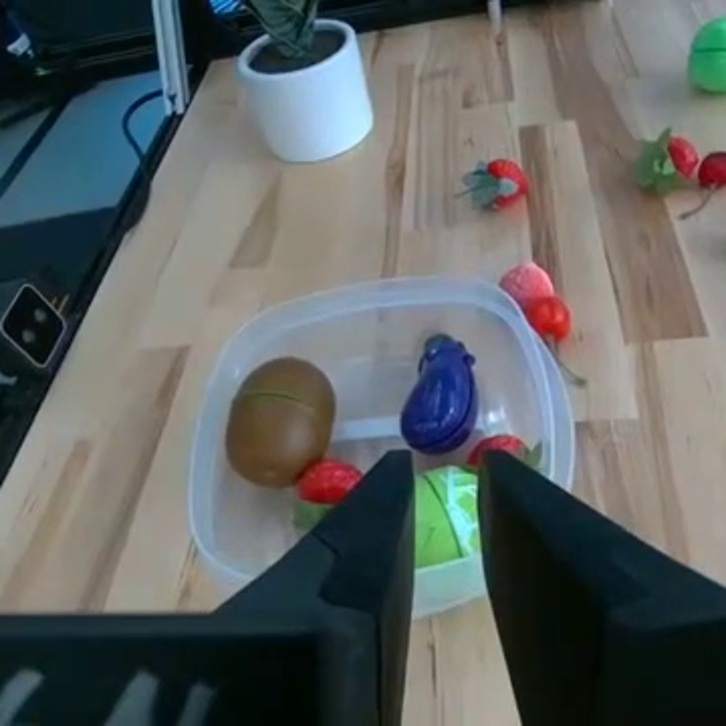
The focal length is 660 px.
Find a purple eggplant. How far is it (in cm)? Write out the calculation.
Location: (440, 412)
Endpoints: (414, 387), (477, 409)
Size in pixels = sqrt((477 - 414)^2 + (409 - 387)^2) = 67 px
True size: about 3.1 cm
Distance = focal length * true size / size in pixels = 660 * 3.1 / 67 = 30.5 cm
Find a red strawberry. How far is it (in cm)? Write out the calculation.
Location: (497, 180)
Endpoints: (462, 192), (525, 177)
Size in pixels = sqrt((525 - 462)^2 + (192 - 177)^2) = 65 px
True size: about 4.3 cm
Distance = focal length * true size / size in pixels = 660 * 4.3 / 65 = 43.7 cm
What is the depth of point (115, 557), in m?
0.335
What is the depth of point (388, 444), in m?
0.343
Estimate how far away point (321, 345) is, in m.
0.372
